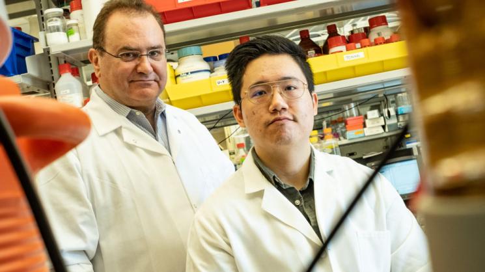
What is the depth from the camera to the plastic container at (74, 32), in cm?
215.8
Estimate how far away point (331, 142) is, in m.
2.619
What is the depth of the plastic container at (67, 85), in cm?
217.2
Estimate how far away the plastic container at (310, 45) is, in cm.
222.1
